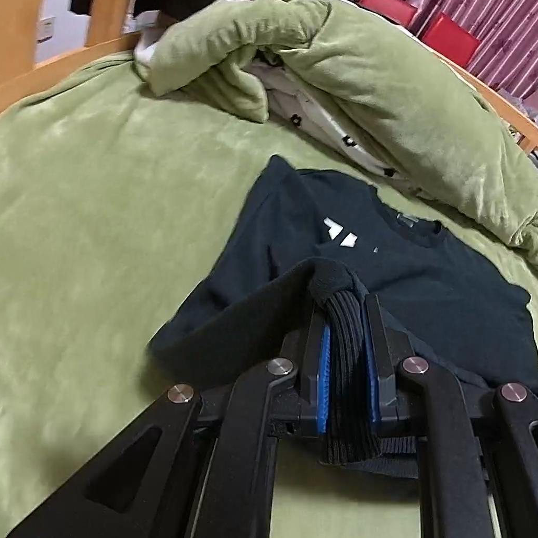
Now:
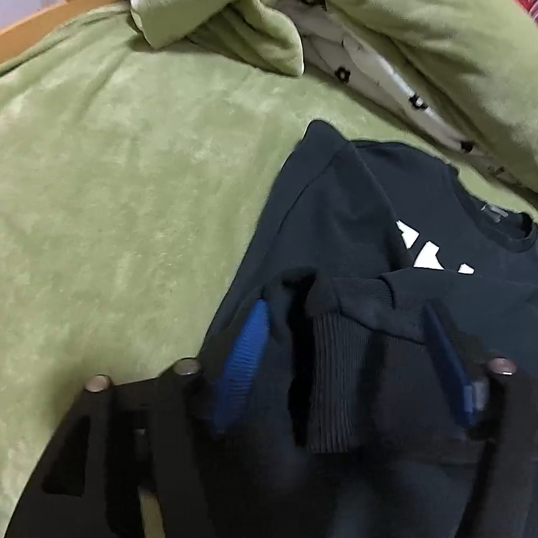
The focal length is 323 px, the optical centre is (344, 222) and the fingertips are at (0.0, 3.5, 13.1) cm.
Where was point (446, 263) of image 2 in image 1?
[363, 247]
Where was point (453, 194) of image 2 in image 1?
[372, 205]
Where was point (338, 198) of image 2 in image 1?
[287, 205]
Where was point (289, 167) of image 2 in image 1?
[257, 185]
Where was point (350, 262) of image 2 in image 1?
[294, 242]
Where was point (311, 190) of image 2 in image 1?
[270, 199]
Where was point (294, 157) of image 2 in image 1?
[260, 179]
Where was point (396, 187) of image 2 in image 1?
[327, 200]
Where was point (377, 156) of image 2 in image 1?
[315, 180]
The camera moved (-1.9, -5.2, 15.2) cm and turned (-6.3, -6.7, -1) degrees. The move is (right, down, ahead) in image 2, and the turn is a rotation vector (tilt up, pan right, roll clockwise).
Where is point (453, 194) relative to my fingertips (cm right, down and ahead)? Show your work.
Same point in image 1: (372, 205)
Lens distortion: too large to triangulate
Estimated depth ≈ 35.5 cm
Right of the camera ≈ 12.6 cm
Down from the camera ≈ -3.3 cm
From the fingertips = (right, down, depth) − fingertips = (12.6, -3.3, 35.5) − (0.0, 3.5, 13.1) = (12.6, -6.8, 22.4) cm
Between the fingers? no
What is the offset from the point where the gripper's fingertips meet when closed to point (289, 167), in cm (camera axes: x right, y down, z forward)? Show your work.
Same point in image 1: (257, 185)
Lens distortion: too large to triangulate
Estimated depth ≈ 26.0 cm
Right of the camera = (x − centre x) × depth ÷ focal length = (289 − 344) × 26.0 ÷ 323 = -4.4 cm
Down from the camera = (y − centre y) × depth ÷ focal length = (167 − 222) × 26.0 ÷ 323 = -4.4 cm
From the fingertips = (right, down, depth) − fingertips = (-4.4, -4.4, 26.0) − (0.0, 3.5, 13.1) = (-4.4, -7.9, 12.9) cm
Between the fingers? no
